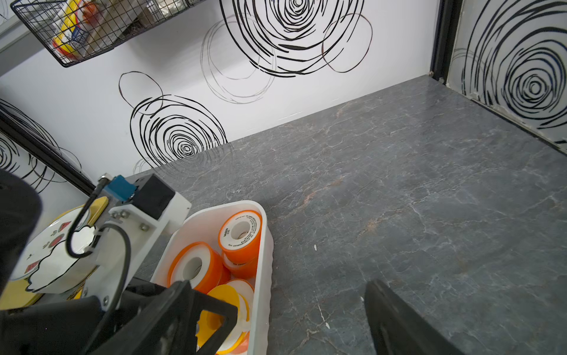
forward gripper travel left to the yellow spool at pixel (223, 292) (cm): 9
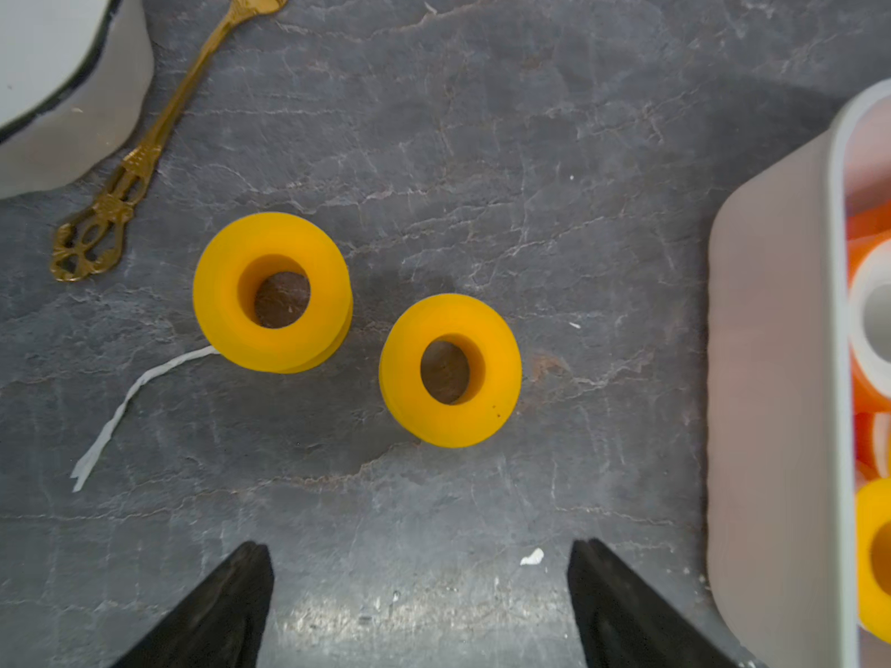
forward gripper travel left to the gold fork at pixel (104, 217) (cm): 10
